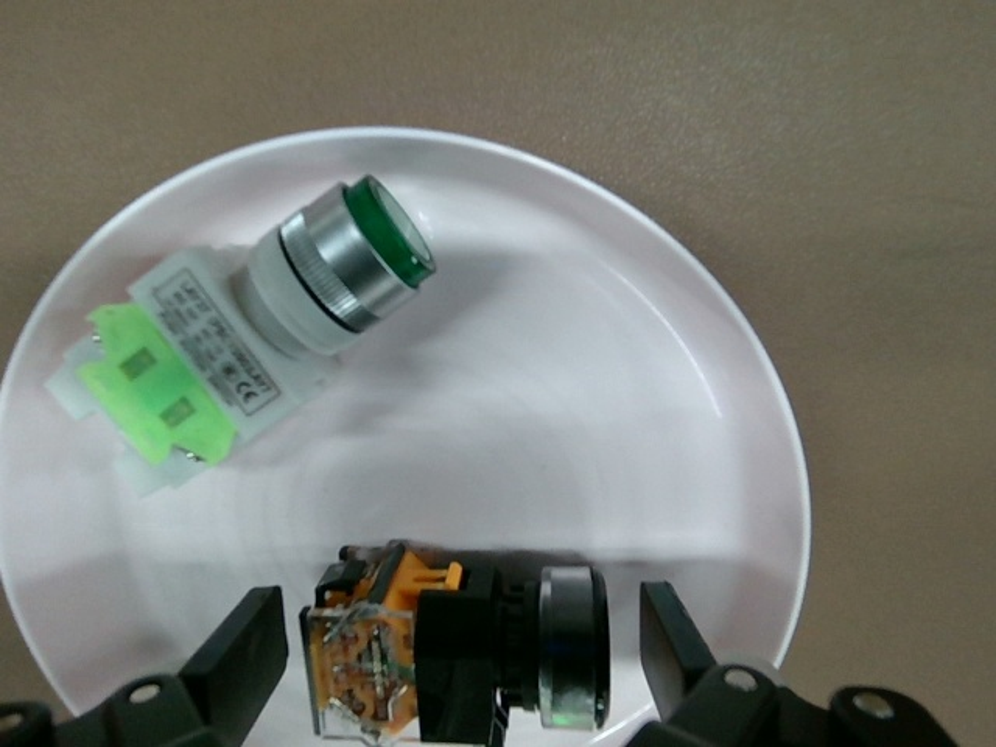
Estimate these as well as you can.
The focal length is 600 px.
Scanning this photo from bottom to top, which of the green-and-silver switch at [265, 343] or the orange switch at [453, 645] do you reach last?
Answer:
the green-and-silver switch
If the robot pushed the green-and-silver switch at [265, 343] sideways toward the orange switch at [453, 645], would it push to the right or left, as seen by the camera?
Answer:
right
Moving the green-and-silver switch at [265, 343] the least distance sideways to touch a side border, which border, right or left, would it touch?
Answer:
left
